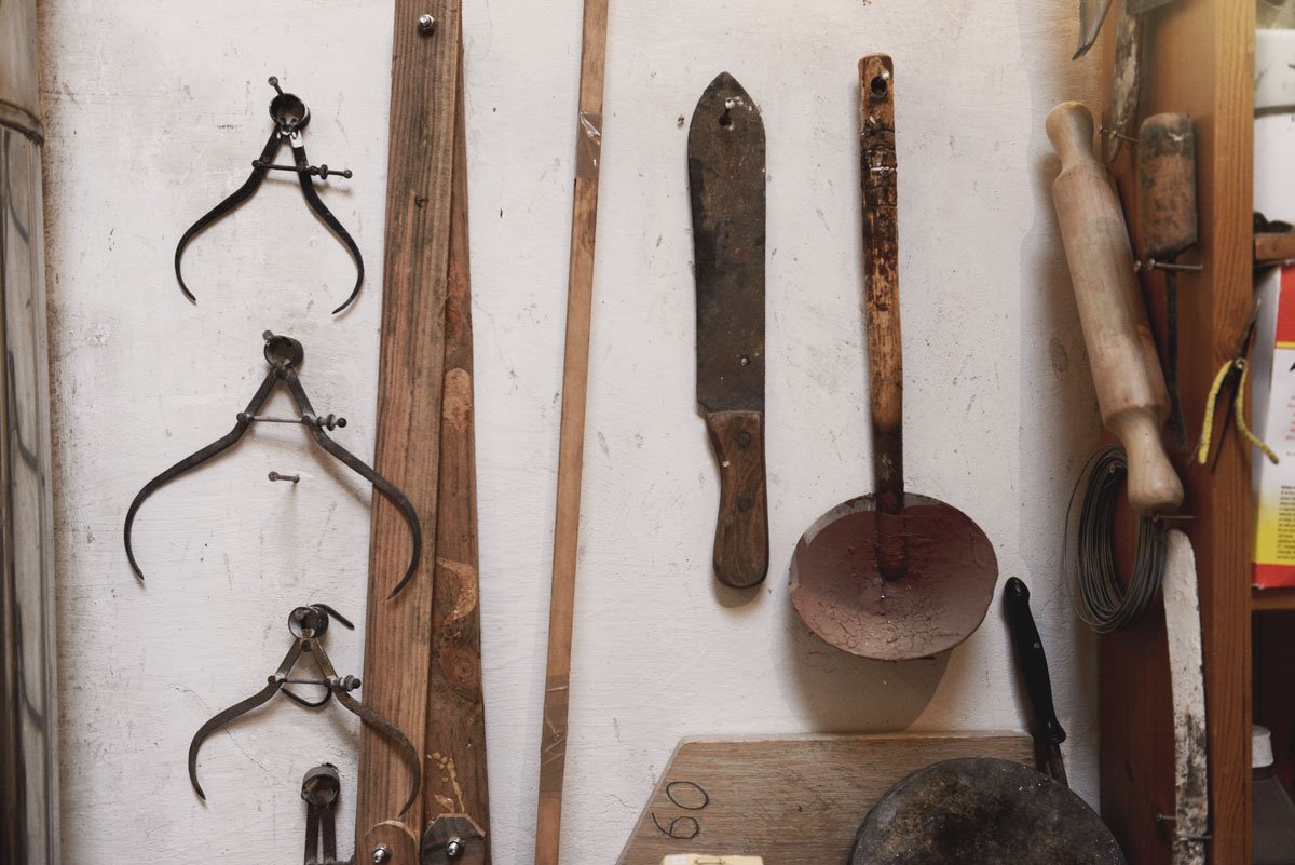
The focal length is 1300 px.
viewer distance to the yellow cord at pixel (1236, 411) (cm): 99.4
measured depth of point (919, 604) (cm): 114.9
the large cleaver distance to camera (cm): 114.9
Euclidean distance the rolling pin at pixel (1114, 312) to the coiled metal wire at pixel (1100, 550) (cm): 21.8
